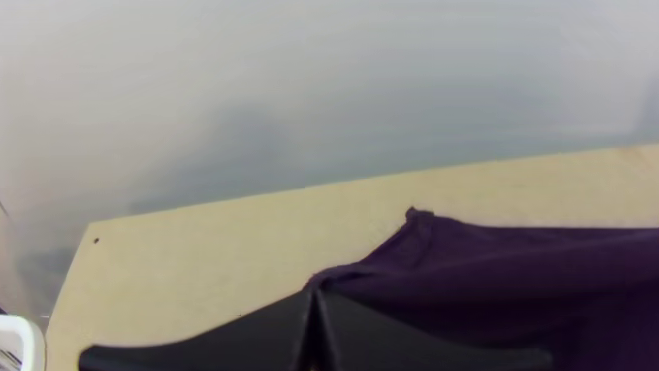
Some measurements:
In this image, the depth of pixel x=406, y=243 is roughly 23 centimeters.
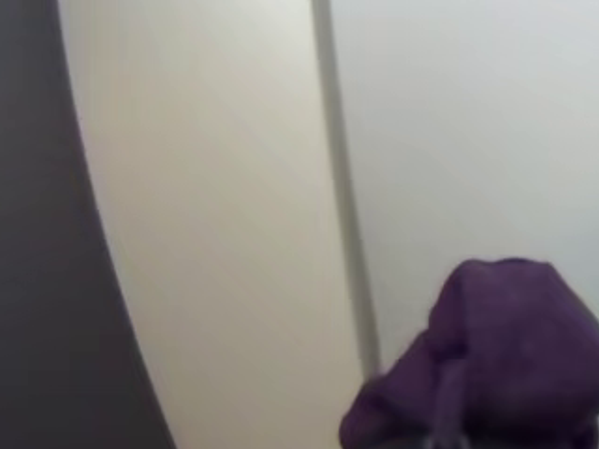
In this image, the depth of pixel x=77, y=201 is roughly 105 centimeters.
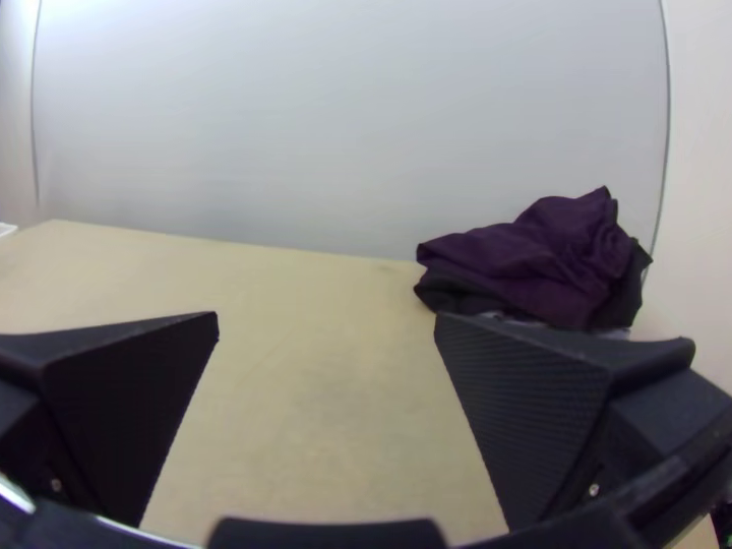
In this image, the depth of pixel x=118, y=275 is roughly 44 centimeters.
